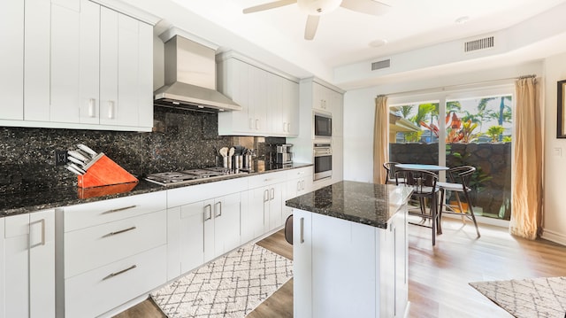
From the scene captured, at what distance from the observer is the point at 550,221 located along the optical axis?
2.92 metres

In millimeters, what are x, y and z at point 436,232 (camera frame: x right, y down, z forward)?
(2061, 986, 3096)

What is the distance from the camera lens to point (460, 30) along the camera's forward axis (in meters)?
2.84

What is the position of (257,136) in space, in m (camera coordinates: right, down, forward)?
(-0.39, -0.34, 3.53)

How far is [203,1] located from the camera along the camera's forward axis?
2.03 metres

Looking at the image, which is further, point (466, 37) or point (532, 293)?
point (466, 37)

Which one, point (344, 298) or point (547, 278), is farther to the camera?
point (547, 278)

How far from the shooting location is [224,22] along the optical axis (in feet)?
7.30

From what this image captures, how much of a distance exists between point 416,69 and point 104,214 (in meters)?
4.01

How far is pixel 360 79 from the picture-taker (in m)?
3.90

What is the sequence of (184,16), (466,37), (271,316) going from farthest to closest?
(466,37) > (184,16) > (271,316)

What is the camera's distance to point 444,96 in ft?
12.4

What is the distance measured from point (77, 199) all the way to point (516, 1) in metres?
4.06

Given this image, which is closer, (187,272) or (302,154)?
(187,272)

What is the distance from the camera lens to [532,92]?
300 cm

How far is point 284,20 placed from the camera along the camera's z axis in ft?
8.76

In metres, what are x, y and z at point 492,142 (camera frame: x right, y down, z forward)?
(3.20, -0.26, 3.53)

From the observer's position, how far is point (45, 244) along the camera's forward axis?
1328 millimetres

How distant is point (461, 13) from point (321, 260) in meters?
2.98

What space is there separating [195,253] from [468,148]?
421 centimetres

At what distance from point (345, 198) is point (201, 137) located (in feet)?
6.66

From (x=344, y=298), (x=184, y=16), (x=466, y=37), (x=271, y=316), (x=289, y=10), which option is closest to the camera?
(x=344, y=298)

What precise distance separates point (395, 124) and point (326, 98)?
4.51ft
